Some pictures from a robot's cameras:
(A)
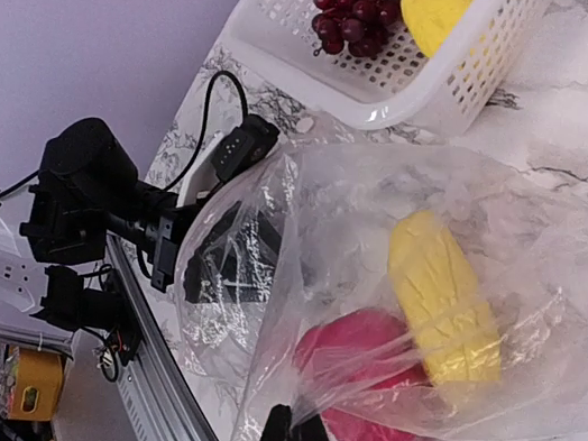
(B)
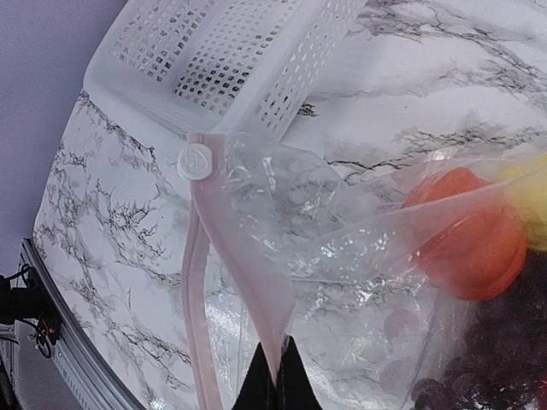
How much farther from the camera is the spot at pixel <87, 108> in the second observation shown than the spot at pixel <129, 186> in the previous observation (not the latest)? 18.6 centimeters
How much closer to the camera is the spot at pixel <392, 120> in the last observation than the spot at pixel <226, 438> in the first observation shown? 11.8 centimeters
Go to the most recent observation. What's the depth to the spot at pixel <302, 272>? 21.7 centimeters
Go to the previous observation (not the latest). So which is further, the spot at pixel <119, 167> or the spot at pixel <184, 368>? the spot at pixel <184, 368>
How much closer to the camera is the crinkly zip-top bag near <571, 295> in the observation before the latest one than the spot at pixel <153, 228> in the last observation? 14.2 centimeters
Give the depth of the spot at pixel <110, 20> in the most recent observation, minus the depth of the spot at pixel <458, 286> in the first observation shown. 39.5 centimeters
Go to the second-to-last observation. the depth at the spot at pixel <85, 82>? 60.0 centimeters
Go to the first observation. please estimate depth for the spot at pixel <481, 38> 17.6 centimeters
